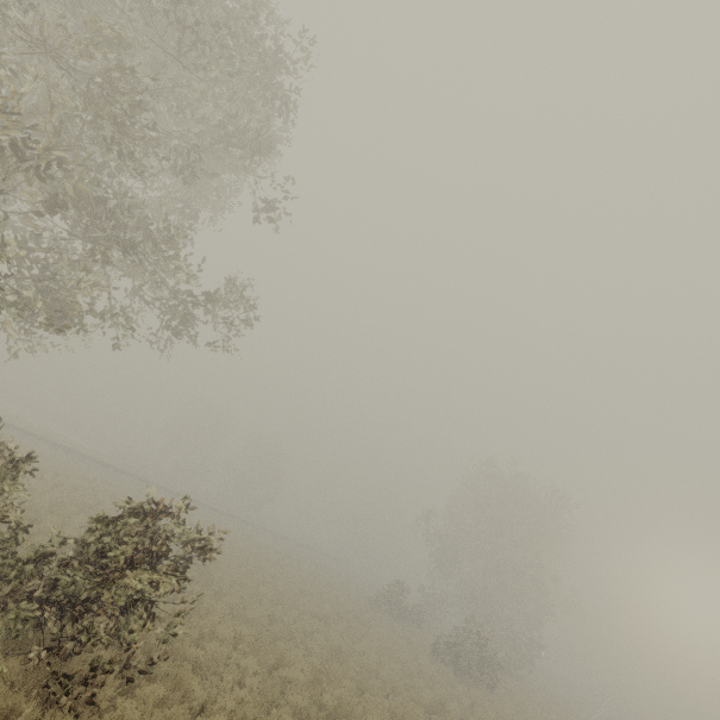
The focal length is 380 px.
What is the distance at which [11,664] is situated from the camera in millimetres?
6397

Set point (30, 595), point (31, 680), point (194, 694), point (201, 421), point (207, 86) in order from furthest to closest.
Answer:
point (201, 421), point (207, 86), point (194, 694), point (30, 595), point (31, 680)

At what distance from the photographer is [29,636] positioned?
7425 mm

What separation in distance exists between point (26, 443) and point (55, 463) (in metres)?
5.73

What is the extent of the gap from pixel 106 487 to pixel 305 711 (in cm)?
2288

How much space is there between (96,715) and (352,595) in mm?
30890

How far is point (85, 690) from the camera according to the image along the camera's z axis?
634cm

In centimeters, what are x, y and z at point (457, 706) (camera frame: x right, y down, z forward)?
(437, 1547, 1666)

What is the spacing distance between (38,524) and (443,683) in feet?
67.2

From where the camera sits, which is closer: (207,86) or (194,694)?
(194,694)

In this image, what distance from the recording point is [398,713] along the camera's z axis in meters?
12.1

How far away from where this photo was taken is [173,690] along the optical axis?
849cm

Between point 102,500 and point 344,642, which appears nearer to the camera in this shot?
point 344,642

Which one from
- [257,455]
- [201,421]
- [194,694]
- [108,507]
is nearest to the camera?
[194,694]

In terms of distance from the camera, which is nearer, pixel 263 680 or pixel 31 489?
pixel 263 680

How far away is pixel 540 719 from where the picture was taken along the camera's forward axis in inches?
877

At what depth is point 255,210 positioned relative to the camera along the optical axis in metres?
11.7
